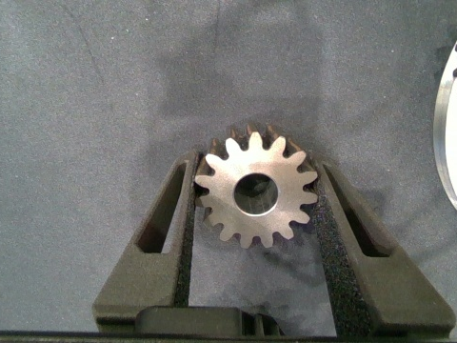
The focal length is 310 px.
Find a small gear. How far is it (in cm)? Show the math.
Position in the image: (262, 170)
Edges: (205, 188), (310, 183)
Apparent span = √((310 - 205)² + (188 - 183)²) = 105 px
Actual span ≈ 3.7 cm
Distance = focal length · actual span / apparent span = 310 · 3.7 / 105 = 10.9 cm
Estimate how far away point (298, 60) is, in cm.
11.7
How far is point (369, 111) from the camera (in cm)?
12.2
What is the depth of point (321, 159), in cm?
12.3
